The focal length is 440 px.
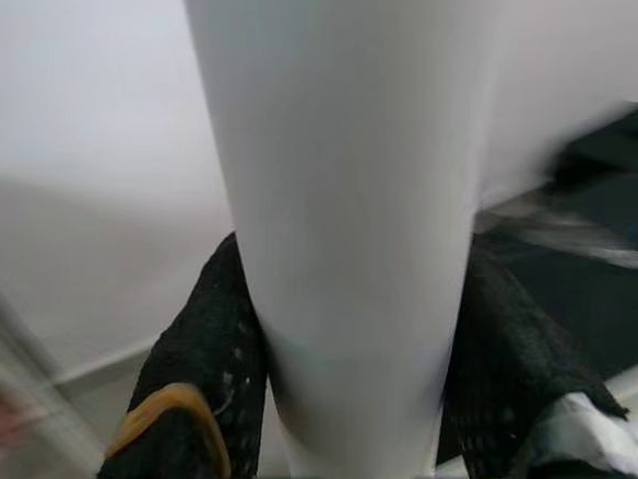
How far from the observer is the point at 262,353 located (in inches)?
2.66

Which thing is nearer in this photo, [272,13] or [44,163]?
[272,13]

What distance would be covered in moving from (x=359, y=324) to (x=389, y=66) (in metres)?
0.037

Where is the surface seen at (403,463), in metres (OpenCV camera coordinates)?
(0.016, 0.041, 0.082)

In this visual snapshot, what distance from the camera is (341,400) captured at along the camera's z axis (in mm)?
71

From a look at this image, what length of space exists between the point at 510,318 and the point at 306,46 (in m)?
0.047

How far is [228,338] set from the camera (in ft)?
0.198

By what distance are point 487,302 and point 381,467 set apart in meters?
0.039

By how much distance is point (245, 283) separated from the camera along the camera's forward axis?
70mm

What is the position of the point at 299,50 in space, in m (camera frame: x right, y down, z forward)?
(-0.003, -0.026, 0.061)

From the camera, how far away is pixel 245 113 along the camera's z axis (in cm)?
6.9

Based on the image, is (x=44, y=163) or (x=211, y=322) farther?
(x=44, y=163)

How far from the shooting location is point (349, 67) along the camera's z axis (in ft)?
0.204

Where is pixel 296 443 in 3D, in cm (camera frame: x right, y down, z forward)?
(-0.4, 3.9, 8.3)

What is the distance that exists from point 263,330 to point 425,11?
5.1 cm

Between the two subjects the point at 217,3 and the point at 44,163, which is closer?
the point at 217,3

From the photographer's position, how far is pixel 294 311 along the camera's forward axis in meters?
0.062

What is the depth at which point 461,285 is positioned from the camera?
0.218 feet

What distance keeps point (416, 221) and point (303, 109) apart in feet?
0.078

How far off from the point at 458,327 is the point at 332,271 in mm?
25

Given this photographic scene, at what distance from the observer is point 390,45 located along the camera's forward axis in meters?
0.061
